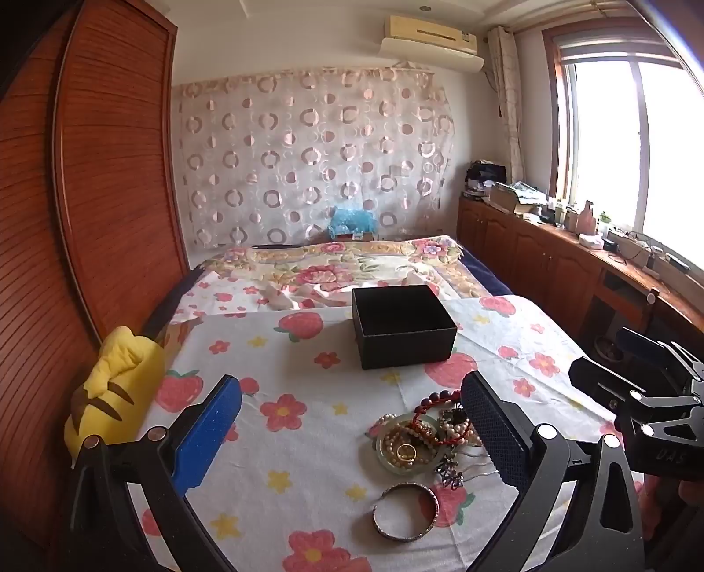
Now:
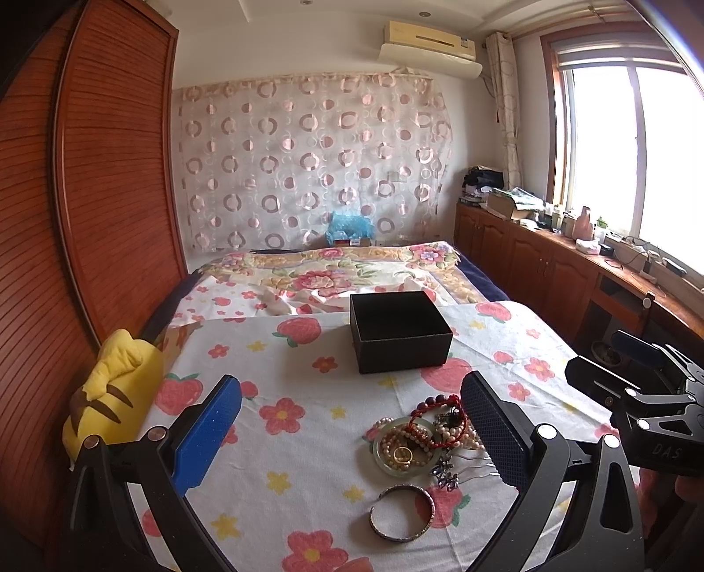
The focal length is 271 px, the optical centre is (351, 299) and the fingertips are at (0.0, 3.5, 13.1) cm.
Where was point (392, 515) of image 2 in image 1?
[395, 514]
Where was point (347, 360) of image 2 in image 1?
[349, 355]
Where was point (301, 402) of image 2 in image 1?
[302, 399]
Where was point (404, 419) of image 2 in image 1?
[408, 416]
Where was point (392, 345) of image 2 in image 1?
[395, 339]
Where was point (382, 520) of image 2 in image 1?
[385, 519]
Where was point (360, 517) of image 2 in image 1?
[362, 516]
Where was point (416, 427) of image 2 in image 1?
[419, 424]
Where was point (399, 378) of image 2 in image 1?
[402, 373]
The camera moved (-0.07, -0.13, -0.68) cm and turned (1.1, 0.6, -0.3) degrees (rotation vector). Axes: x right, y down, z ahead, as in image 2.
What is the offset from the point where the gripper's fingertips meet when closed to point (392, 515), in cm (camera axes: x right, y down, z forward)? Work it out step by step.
Same point in image 1: (395, 514)
Lens distortion: too large to triangulate
Estimated depth ≈ 18.6 cm
Right of the camera ≈ 3.7 cm
Down from the camera ≈ 19.7 cm
Offset = (right, down, depth) − fingertips = (3.7, 19.7, 18.6) − (0.0, 3.5, 13.1) = (3.7, 16.2, 5.5) cm
Between the fingers? no
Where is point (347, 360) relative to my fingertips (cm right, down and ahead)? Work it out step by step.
Same point in image 1: (349, 355)
Lens distortion: small
Without the rotation = (349, 355) rotated by (-1.1, -0.6, 0.3) degrees = (346, 360)
Shift in x = 346 − 347 = -1 px, too small to triangulate
Estimated depth ≈ 38.6 cm
Right of the camera ≈ -0.6 cm
Down from the camera ≈ 8.9 cm
Offset = (right, down, depth) − fingertips = (-0.6, 8.9, 38.6) − (0.0, 3.5, 13.1) = (-0.6, 5.4, 25.5) cm
Between the fingers? no
